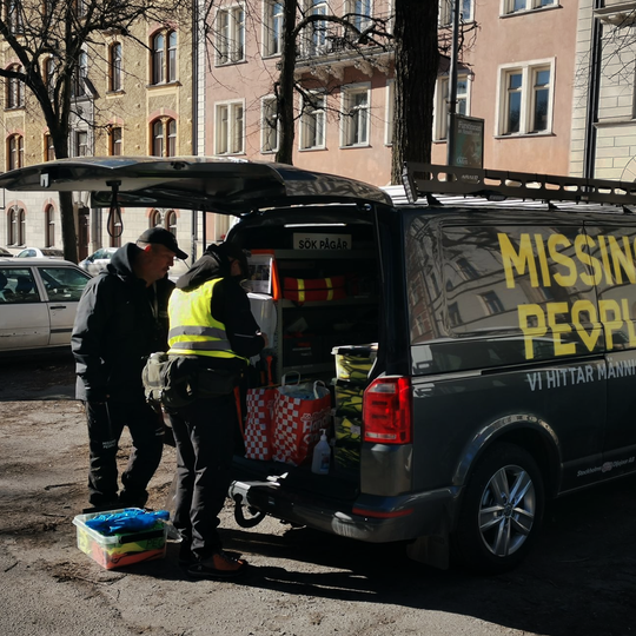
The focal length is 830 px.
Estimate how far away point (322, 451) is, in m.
4.629
